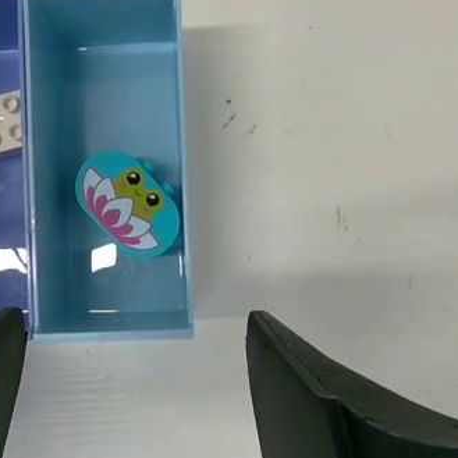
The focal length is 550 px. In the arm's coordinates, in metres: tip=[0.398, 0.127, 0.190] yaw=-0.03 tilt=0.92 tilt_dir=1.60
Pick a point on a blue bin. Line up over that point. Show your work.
Blue bin: pixel (103, 41)
Going straight down, the gripper lands at: (169, 299)
Offset right in the image ≈ -0.037 m
Offset up in the image ≈ 0.149 m
Image right, in the arm's axes = (cos(yaw), sin(yaw)) = (cos(-0.03), sin(-0.03)) = (1.000, -0.030)
Image up, in the arm's axes = (-sin(yaw), cos(yaw)) = (0.030, 1.000)
Move = offset right × image right + offset up × image up = -0.037 × (1.000, -0.030) + 0.149 × (0.030, 1.000) = (-0.033, 0.150) m
Goal = tip + move = (0.398, 0.127) + (-0.033, 0.150) = (0.365, 0.277) m
Distance to move = √((-0.033)² + 0.150²) = 0.154 m
Lined up before moving (within 0.02 m)? 0.154 ≥ 0.02, so no
